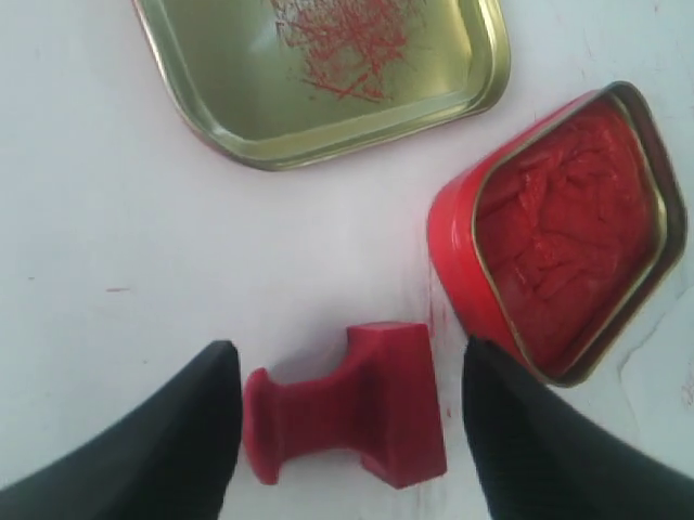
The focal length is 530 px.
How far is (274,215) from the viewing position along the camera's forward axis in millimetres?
155

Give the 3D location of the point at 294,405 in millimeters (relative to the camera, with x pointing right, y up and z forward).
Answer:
(-13, -44, 138)

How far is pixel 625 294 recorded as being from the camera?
22.1 centimetres

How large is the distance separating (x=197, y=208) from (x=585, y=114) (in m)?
0.165

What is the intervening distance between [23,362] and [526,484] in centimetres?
10.6

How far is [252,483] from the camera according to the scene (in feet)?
0.460

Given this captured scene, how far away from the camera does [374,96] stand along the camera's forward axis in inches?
6.98

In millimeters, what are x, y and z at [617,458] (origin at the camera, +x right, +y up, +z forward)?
(37, -31, 74)

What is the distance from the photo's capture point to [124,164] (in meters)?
0.134

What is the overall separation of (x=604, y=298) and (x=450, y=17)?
126 millimetres

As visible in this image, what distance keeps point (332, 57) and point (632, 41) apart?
0.196 meters

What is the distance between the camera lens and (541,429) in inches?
3.16

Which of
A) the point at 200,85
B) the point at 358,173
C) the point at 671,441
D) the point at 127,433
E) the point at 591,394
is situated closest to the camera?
the point at 127,433

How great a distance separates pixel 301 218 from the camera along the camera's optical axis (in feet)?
0.524

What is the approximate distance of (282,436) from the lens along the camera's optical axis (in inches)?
5.34

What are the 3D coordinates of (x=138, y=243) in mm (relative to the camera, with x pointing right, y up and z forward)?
(-52, -2, 134)

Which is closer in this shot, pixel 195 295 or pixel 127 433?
pixel 127 433

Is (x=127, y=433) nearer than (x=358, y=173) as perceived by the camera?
Yes

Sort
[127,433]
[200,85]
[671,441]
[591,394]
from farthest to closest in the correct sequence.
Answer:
[671,441] → [591,394] → [200,85] → [127,433]

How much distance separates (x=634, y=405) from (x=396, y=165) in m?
0.158

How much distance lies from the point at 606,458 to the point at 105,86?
5.19 inches

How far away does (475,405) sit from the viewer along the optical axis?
9.0cm

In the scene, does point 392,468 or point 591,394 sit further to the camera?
point 591,394
